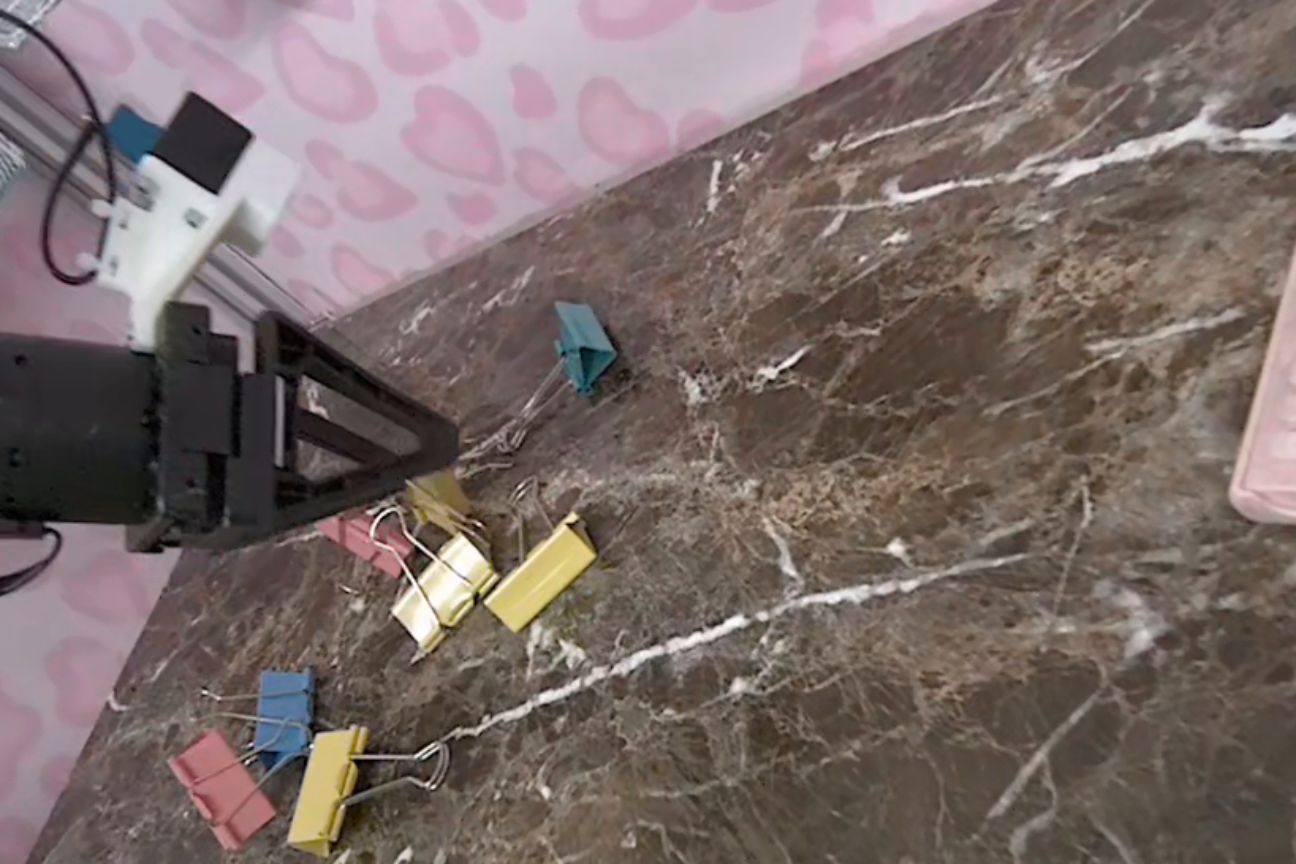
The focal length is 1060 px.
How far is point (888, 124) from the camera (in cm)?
48.7
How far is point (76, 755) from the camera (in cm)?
77.5
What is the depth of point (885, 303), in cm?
42.7
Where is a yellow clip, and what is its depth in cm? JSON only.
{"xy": [557, 560], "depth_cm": 46.3}
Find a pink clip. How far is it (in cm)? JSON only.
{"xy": [219, 784], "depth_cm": 51.6}
